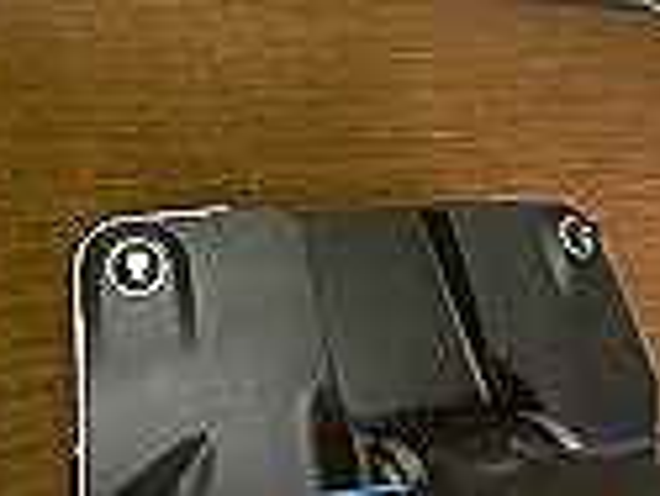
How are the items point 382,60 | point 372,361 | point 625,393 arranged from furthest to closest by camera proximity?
point 382,60 > point 625,393 > point 372,361

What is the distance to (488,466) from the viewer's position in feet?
1.290

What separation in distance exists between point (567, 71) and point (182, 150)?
2.770ft

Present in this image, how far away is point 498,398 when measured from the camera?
1.759 feet

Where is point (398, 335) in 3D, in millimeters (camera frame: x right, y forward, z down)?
(75, 545, 97)

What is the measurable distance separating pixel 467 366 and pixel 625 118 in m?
0.827

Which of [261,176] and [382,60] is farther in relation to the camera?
[382,60]

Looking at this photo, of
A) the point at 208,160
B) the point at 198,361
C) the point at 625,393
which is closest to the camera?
the point at 198,361

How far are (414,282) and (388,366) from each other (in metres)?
0.112

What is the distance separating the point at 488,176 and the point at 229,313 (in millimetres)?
537

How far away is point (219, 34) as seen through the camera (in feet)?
2.776

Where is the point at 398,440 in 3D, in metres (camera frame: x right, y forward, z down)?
(0.057, 0.412, 0.163)

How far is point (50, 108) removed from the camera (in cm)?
71.3

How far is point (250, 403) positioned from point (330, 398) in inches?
2.95

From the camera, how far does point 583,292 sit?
62.9 centimetres

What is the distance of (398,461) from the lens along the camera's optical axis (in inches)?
15.51

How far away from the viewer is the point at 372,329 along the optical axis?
21.15 inches

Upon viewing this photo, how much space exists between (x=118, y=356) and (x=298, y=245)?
8.09 inches

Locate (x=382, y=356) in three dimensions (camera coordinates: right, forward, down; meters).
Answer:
(0.056, 0.528, 0.118)

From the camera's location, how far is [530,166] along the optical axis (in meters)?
0.964

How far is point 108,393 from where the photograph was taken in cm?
39.8
